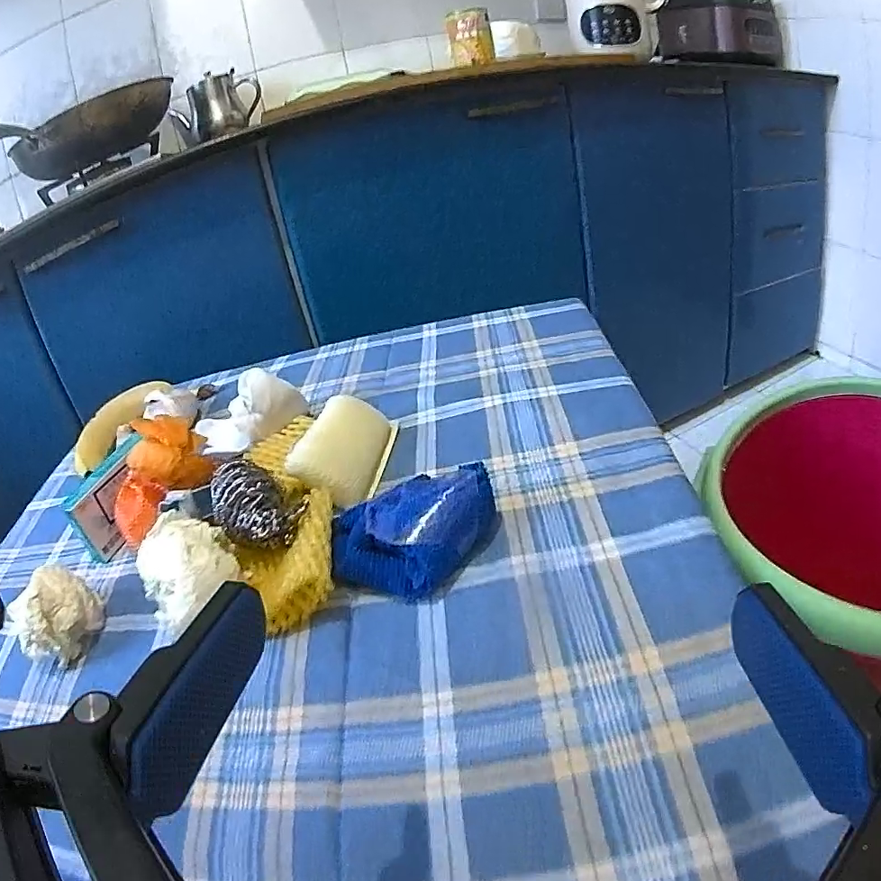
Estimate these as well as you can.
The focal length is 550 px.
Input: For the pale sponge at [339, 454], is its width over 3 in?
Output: No
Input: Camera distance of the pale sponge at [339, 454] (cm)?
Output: That's 31.6 cm.
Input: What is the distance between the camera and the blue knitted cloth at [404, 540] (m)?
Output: It's roughly 0.252 m from the lens.
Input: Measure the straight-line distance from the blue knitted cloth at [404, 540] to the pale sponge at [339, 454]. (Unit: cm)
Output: Around 8.9 cm, point to point.
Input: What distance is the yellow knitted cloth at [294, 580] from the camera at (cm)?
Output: Estimated at 23.5 cm.
